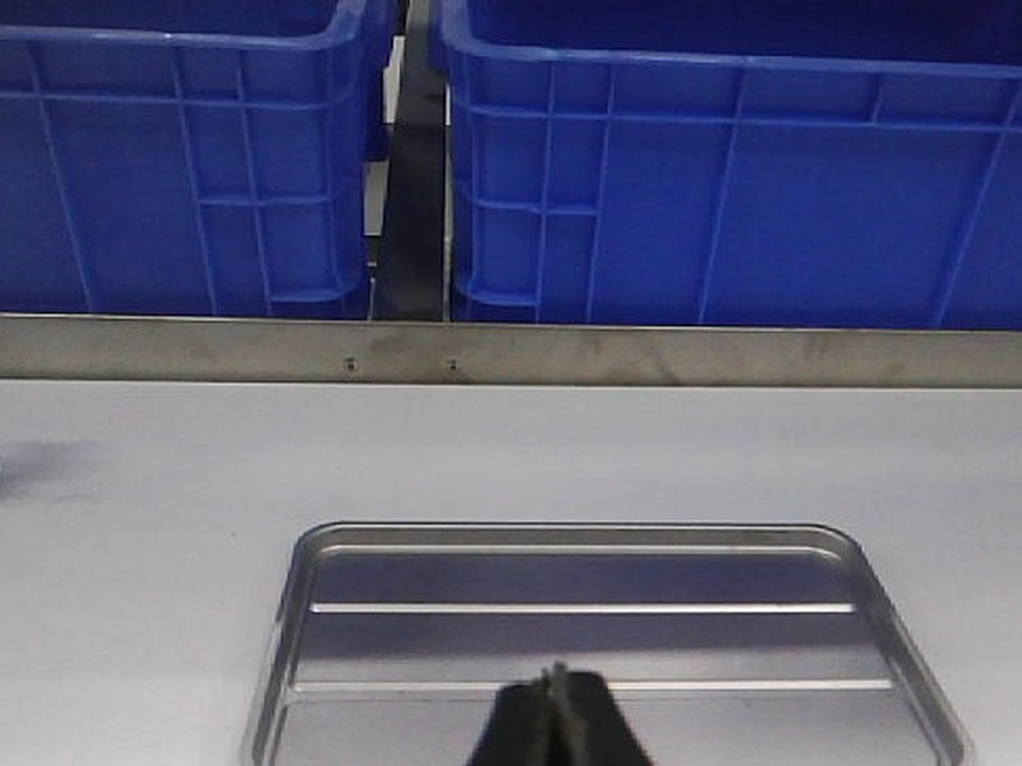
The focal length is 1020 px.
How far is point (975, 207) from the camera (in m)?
0.55
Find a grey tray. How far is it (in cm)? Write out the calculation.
Position in the image: (760, 665)
Opposite edges: (267, 661), (923, 661)
Size in the image = 923 - 267 = 656 px
True size ≈ 23.7 cm
Distance from the camera = focal length * true size / size in the image = 1020 * 23.7 / 656 = 36.9 cm
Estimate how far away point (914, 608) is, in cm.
41.9
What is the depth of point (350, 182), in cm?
54.1
